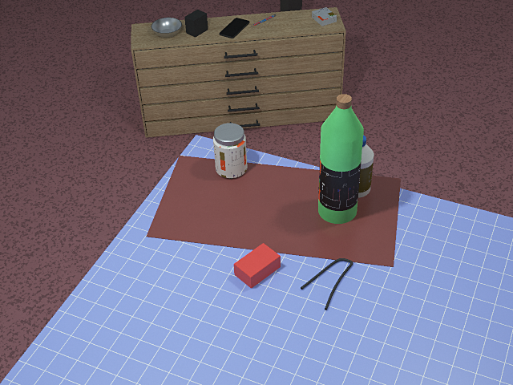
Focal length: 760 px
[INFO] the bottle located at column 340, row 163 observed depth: 1.58 meters.
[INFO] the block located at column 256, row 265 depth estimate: 1.57 meters.
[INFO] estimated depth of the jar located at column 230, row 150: 1.76 meters.
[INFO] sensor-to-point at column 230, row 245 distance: 1.67 meters.
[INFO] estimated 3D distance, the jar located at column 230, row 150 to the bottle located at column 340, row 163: 0.30 meters.
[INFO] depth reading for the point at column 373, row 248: 1.65 meters.
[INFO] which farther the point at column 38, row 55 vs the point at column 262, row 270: The point at column 38, row 55.
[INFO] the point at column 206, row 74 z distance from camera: 3.09 meters.
